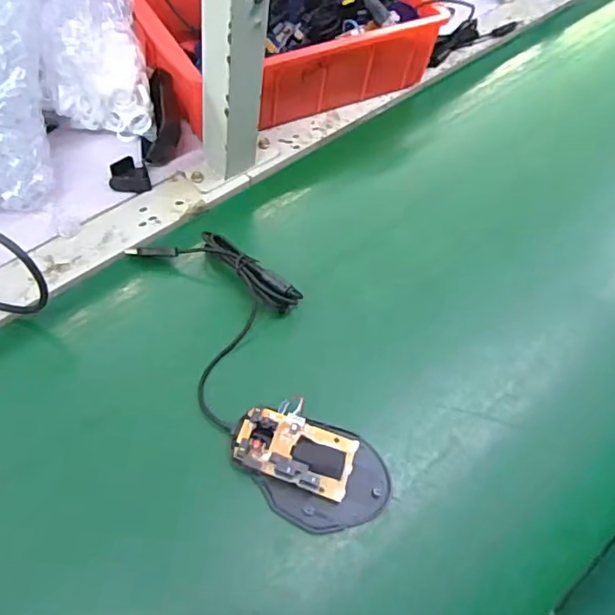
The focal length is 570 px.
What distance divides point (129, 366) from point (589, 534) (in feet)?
1.113

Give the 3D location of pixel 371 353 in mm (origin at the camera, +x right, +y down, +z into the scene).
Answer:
(46, 36, 463)

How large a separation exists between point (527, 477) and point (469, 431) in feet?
0.152

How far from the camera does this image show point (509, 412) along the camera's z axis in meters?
0.448

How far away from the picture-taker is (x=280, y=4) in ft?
2.030

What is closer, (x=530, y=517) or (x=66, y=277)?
(x=530, y=517)

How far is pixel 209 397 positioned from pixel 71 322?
0.439 feet

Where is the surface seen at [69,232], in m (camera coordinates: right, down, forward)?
(-0.219, -0.069, 0.493)

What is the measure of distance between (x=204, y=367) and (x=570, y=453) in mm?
270

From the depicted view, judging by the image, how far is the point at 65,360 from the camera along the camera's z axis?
16.85 inches

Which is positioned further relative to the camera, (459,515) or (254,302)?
(254,302)

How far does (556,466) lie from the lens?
43.1 cm

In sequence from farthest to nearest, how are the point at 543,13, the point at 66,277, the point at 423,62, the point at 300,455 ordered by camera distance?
1. the point at 543,13
2. the point at 423,62
3. the point at 66,277
4. the point at 300,455

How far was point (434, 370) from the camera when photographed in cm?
45.9

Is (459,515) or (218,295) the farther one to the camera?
(218,295)

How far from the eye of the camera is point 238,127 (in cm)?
51.6

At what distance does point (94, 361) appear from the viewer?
1.414 ft

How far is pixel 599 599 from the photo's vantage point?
38.4cm

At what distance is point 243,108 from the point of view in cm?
50.1

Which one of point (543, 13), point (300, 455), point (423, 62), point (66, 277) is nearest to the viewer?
point (300, 455)

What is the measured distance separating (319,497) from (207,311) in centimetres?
17.0

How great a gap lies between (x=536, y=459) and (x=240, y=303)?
245mm

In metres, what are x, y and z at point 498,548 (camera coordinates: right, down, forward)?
(0.120, 0.156, 0.394)
